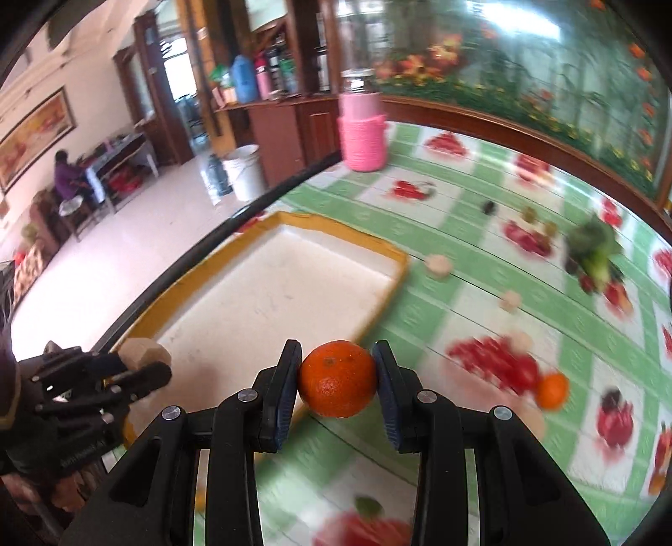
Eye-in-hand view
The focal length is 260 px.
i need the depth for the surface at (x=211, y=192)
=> 2071 millimetres
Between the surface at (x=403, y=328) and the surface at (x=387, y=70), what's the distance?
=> 1297 millimetres
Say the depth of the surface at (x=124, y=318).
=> 257 millimetres
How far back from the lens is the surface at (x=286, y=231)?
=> 329 millimetres
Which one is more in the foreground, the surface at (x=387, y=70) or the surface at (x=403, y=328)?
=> the surface at (x=403, y=328)
